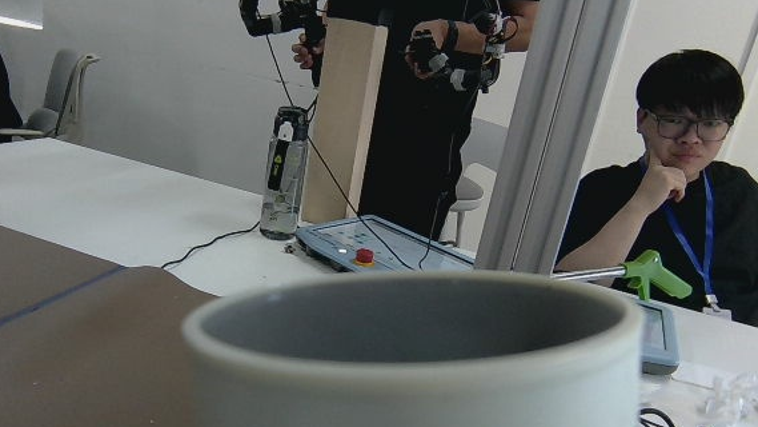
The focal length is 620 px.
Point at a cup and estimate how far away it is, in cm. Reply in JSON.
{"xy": [398, 420], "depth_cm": 9.3}
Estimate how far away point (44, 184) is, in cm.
120.4
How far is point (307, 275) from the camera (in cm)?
100.4
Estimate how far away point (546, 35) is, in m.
0.438
